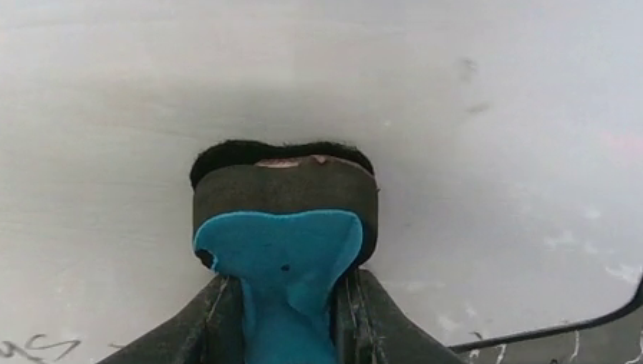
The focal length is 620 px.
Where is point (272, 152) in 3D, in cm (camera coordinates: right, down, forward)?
(-1.1, -0.6, 13.7)

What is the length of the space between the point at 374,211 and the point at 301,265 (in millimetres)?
19

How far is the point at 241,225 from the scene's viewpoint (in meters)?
0.12

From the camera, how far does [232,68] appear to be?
0.406 feet

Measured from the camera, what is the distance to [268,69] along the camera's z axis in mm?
124

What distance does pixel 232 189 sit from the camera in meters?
0.12

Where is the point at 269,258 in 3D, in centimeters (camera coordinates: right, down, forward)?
(-1.0, 1.6, 12.6)

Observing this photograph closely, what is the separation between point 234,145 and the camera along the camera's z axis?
0.14 m

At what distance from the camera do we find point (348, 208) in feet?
0.40

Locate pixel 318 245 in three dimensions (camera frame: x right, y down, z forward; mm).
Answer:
(-1, 13, 124)

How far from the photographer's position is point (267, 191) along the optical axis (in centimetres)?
12.3

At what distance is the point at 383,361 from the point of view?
0.281ft

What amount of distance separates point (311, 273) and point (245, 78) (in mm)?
42

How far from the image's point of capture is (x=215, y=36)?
0.12 meters
